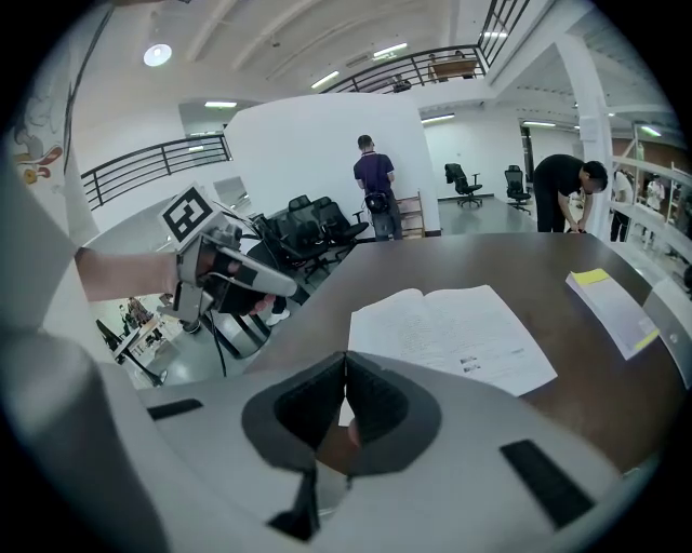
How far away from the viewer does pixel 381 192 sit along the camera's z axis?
1775 mm

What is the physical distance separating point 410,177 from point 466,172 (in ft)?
9.755

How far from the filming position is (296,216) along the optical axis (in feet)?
7.859

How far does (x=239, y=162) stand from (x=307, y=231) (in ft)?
9.280

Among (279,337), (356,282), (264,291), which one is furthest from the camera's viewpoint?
(356,282)

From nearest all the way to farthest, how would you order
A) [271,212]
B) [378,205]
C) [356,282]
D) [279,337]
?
[279,337] < [356,282] < [378,205] < [271,212]

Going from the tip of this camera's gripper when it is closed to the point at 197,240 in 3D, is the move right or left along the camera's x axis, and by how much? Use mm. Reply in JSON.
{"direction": "left", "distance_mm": 149}

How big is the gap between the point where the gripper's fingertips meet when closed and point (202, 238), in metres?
0.175

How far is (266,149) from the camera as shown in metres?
2.643

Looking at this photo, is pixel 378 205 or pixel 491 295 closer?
pixel 491 295

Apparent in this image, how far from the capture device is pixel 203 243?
0.476ft

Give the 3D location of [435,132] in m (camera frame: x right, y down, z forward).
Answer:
(2.395, -3.770, 3.191)

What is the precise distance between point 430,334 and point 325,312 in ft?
0.954

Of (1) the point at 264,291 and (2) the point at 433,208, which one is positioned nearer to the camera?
(1) the point at 264,291

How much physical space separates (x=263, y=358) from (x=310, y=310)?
196 mm

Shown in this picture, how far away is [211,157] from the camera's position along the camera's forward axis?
9.230 ft

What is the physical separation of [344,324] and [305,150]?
3.129m

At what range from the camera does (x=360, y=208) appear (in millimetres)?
2630

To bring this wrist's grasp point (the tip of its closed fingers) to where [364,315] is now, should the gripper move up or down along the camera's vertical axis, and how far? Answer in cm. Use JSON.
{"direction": "down", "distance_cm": 5.1}

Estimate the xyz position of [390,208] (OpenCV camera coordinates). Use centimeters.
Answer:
(56.6, -80.3, 189.5)

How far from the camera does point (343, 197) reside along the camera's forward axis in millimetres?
2634

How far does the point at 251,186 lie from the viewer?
3241mm

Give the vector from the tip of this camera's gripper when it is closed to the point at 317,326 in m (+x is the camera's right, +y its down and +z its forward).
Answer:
(-0.067, 0.090, 0.321)

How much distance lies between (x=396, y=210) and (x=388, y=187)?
0.298m

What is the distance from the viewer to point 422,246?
2.058 feet

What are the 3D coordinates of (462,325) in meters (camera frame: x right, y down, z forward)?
(0.230, 0.101, 0.272)

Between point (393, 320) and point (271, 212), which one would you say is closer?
point (393, 320)
